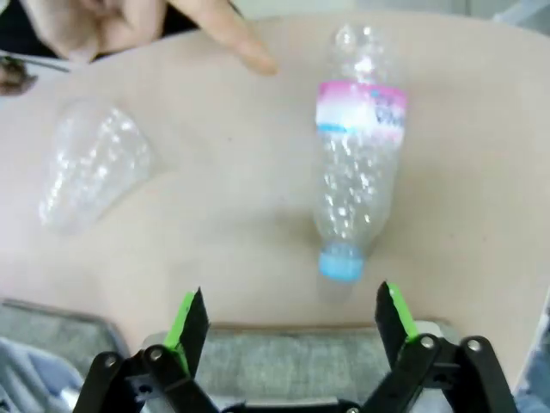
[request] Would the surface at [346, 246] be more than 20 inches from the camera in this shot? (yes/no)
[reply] No.
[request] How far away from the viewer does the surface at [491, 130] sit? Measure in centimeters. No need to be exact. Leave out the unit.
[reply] 19
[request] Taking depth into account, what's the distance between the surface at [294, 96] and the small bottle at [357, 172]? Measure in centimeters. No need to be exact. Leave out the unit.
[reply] 8
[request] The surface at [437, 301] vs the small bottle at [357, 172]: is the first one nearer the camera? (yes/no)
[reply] No.
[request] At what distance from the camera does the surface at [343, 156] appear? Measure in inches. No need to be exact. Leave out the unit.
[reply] 7
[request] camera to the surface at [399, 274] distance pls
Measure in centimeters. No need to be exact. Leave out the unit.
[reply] 23
